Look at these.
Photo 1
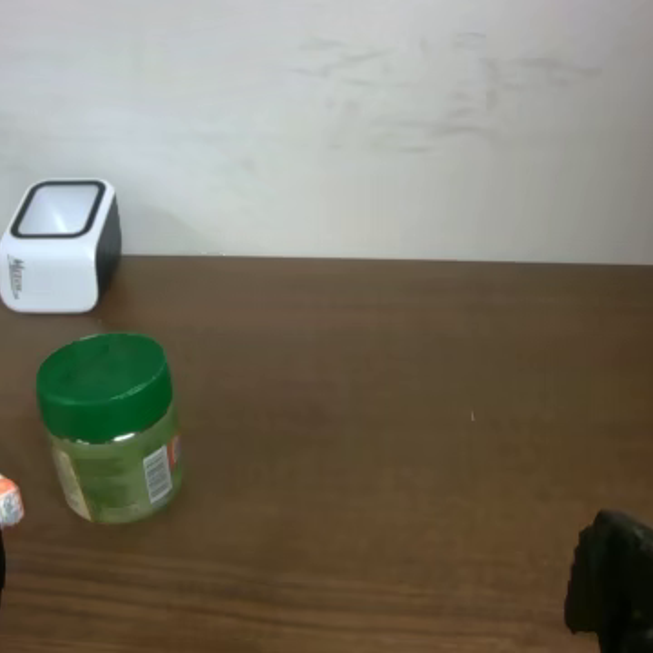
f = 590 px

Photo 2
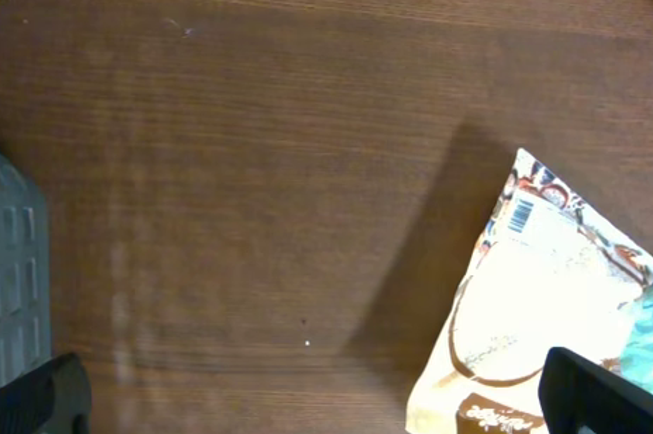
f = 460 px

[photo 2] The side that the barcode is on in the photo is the right.
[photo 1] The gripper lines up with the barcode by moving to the left.
